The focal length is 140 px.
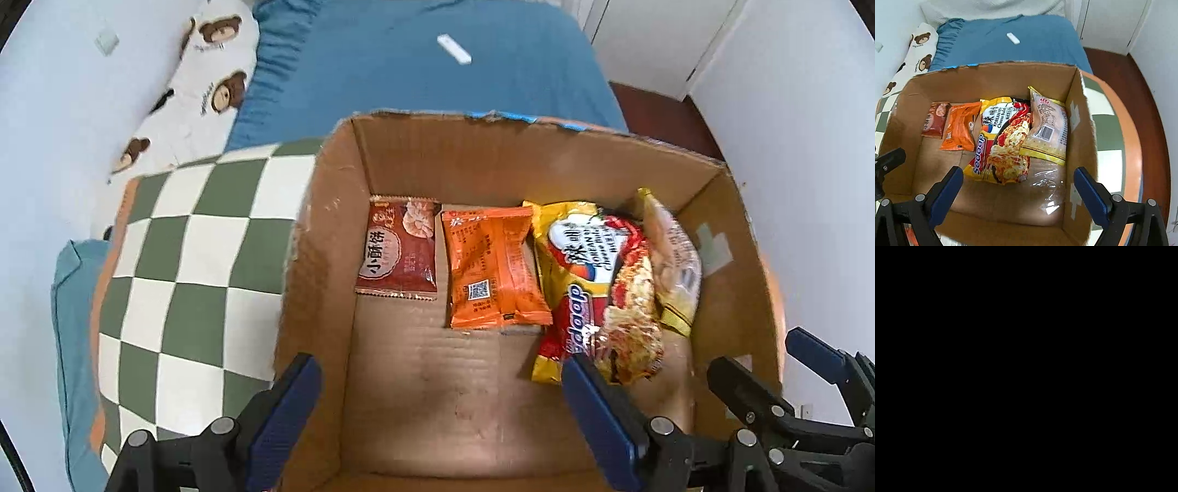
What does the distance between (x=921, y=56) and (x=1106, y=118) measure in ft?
4.168

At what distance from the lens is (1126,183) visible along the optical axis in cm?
18.8

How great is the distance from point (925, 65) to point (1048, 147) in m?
1.126

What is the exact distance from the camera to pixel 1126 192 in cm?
18.1

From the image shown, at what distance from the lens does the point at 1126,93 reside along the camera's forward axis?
127.9 cm

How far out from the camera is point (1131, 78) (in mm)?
1386

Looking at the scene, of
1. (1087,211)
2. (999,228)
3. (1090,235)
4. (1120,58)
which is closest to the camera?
(1090,235)

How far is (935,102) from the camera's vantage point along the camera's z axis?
0.297 metres

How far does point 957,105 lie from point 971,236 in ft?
0.863

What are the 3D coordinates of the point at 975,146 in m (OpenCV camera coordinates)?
(-0.093, 0.043, 0.246)

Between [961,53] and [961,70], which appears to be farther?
[961,53]

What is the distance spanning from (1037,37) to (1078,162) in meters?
1.031

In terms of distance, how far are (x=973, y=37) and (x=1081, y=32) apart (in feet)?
4.072

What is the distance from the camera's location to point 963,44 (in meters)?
0.937

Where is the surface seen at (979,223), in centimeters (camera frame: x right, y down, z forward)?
(-7.2, 16.0, 17.5)

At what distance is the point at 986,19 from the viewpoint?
3.494 feet

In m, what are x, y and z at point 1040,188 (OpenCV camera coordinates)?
(0.025, 0.109, 0.221)

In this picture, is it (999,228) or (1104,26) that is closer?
(999,228)

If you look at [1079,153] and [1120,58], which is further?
[1120,58]

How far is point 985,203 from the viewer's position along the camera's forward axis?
21.1 centimetres

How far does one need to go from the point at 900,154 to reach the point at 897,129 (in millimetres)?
153

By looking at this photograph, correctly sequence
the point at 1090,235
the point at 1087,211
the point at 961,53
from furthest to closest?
the point at 961,53
the point at 1087,211
the point at 1090,235

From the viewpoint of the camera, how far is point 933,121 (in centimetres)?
27.2
